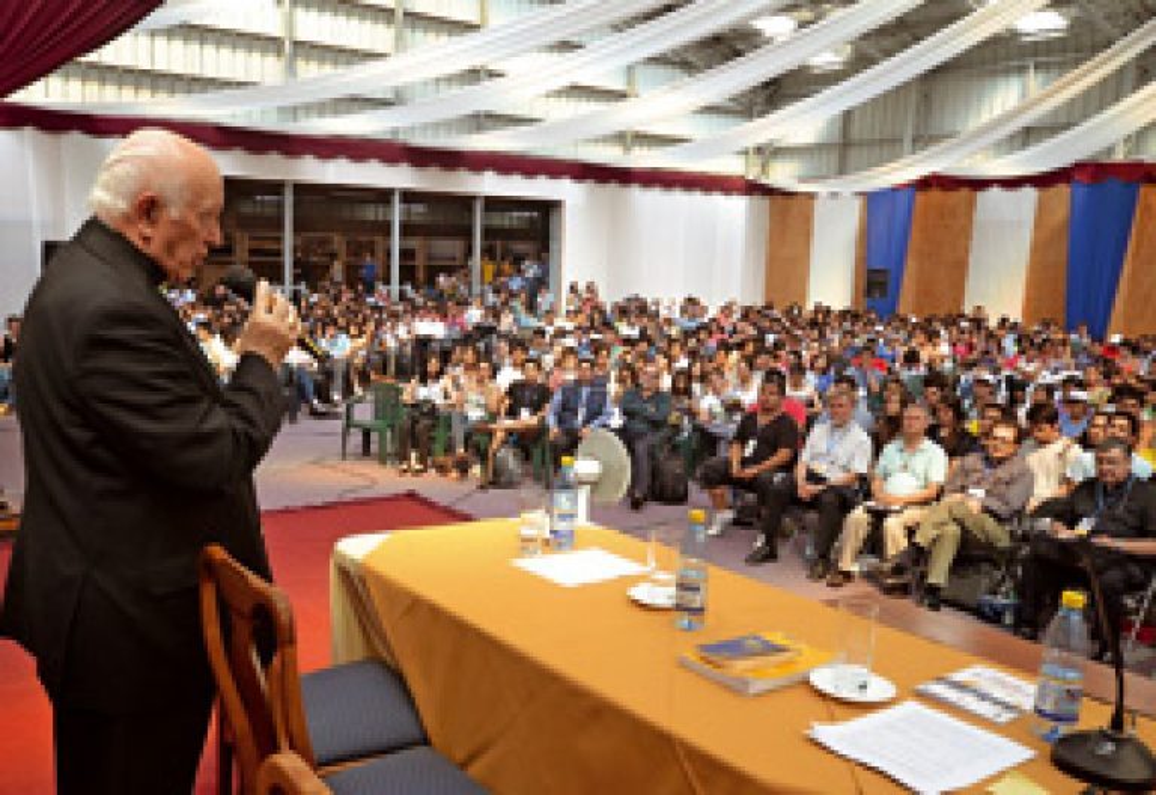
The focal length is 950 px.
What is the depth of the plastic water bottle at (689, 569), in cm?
223.2
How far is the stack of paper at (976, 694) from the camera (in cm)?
191.9
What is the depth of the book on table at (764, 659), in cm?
194.6
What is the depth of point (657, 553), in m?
2.707
